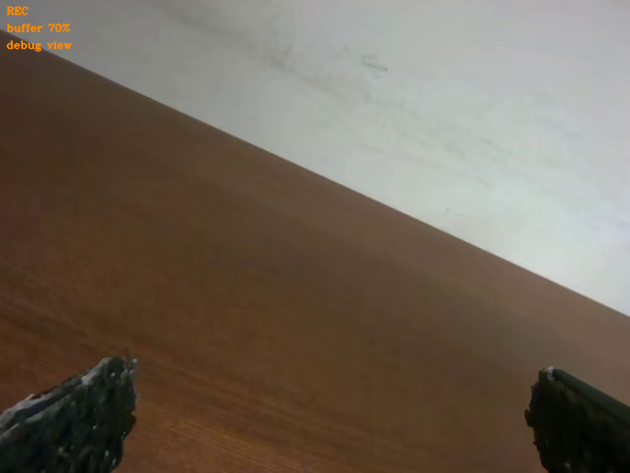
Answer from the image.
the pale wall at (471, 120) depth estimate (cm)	55.8
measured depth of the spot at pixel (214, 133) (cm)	61.7
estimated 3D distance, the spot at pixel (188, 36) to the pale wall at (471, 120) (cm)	39.7
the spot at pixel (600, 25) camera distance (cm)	47.9
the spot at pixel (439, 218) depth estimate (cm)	63.1
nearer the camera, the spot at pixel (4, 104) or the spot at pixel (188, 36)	spot at pixel (4, 104)
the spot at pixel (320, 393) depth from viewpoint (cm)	31.6
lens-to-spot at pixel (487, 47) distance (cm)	51.5
